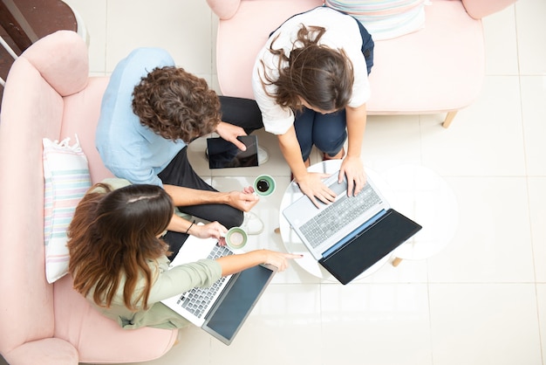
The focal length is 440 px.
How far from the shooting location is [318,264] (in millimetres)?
1777

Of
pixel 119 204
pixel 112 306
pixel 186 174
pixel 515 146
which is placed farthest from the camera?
pixel 515 146

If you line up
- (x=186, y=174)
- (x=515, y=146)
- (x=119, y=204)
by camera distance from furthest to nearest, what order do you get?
(x=515, y=146) > (x=186, y=174) > (x=119, y=204)

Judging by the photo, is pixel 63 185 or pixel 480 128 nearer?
pixel 63 185

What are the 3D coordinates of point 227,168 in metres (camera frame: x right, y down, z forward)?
(-0.24, -0.07, 2.25)

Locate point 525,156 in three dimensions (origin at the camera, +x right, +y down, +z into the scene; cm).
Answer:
(131, -13, 228)

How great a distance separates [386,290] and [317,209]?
71 centimetres

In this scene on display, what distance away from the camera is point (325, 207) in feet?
5.68

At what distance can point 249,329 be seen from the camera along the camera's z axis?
6.93ft

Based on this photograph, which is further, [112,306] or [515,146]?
[515,146]

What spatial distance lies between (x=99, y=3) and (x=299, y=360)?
2140mm

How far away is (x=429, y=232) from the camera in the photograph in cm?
185

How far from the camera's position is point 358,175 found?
1755 mm

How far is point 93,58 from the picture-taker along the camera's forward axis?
2.36 meters

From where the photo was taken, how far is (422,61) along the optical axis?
1.90 m

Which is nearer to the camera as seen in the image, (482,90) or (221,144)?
(221,144)

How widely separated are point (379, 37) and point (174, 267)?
1275 millimetres

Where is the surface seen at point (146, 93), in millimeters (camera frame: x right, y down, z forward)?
(-391, -274, 1357)

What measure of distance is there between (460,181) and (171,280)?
1.58m

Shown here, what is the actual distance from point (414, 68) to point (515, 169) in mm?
857

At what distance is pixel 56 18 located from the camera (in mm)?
2184

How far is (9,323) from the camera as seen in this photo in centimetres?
139

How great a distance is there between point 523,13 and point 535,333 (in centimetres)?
167
